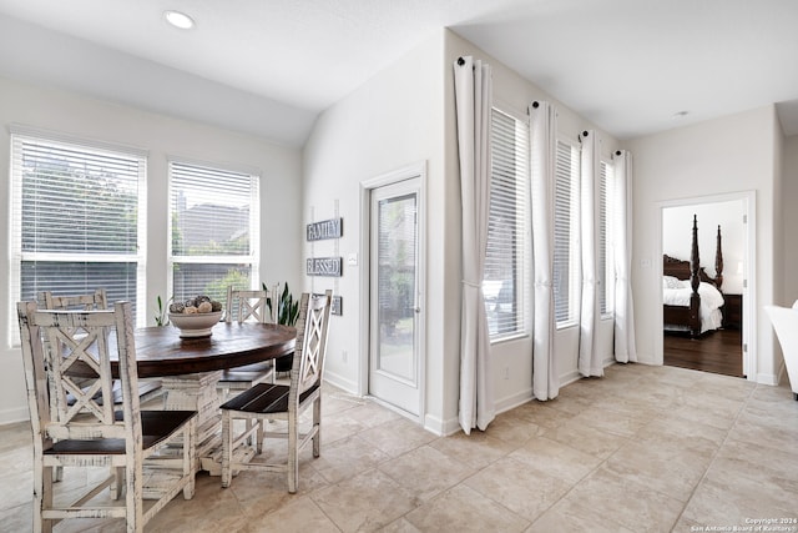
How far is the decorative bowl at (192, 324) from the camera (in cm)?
218.0
